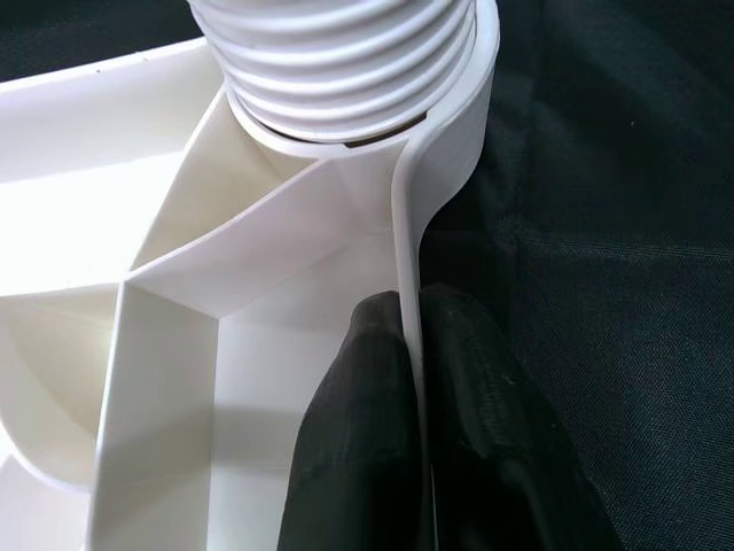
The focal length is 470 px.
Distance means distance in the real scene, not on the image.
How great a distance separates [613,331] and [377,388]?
2.88 inches

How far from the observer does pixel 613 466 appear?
0.098m

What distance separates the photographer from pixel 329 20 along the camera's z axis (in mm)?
68

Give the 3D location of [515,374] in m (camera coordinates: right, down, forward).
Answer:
(0.020, 0.014, 0.063)

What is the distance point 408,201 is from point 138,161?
12.6 cm

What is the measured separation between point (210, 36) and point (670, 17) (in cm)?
12.7

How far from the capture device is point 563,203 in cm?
12.0

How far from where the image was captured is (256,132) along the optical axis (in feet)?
0.321

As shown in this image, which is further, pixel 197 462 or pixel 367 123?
pixel 197 462

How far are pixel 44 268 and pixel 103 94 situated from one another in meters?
0.070

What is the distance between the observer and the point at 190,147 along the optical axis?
0.402 feet

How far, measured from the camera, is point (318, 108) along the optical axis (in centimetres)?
8.6

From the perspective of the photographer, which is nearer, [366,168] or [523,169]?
[366,168]

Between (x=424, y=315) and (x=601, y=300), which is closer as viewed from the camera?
(x=424, y=315)

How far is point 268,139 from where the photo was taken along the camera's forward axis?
0.313 feet

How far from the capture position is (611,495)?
96 millimetres

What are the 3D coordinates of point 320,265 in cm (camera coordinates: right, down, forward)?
(-1.4, -0.2, 13.1)
